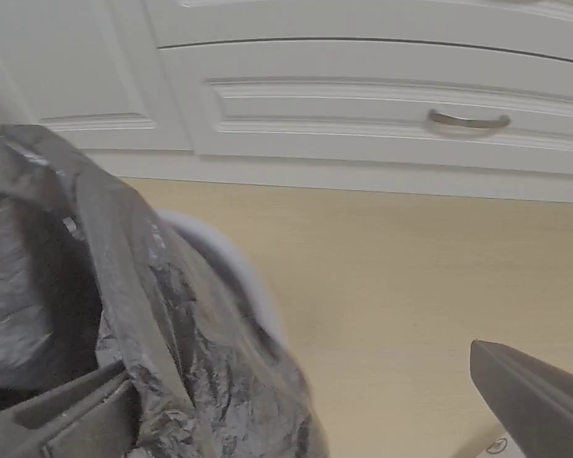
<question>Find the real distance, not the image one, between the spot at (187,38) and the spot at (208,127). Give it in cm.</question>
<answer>13.6 cm</answer>
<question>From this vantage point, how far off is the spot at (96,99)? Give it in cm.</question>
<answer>44.4 cm</answer>
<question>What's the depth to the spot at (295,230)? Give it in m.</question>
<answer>0.490 m</answer>
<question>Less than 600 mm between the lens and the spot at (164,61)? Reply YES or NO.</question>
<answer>YES</answer>
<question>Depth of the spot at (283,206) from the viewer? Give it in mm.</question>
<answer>520 mm</answer>
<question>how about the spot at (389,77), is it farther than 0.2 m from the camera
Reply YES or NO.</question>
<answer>YES</answer>
